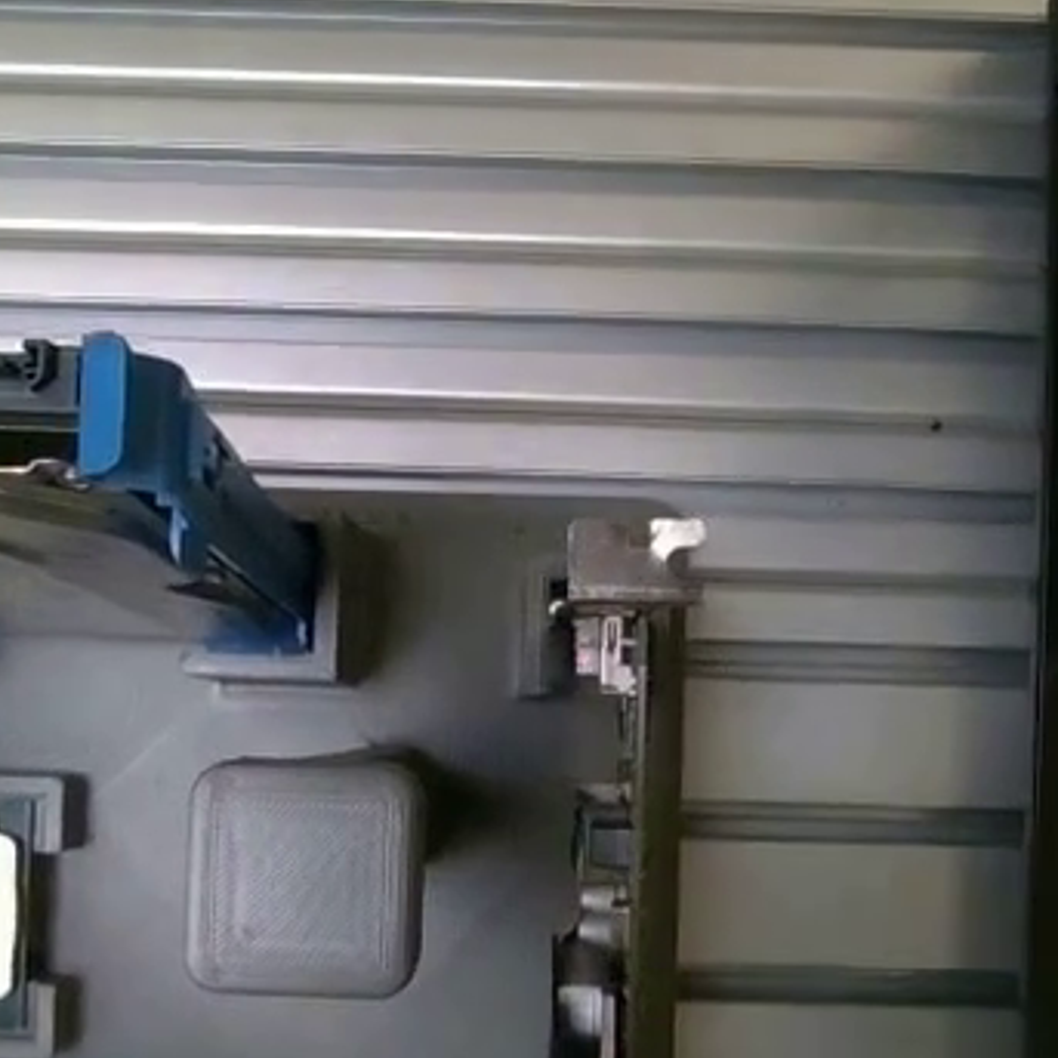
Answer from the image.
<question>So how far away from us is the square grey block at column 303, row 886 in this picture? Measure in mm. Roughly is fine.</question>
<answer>150 mm</answer>
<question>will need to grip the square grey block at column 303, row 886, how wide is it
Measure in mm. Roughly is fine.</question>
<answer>29 mm</answer>
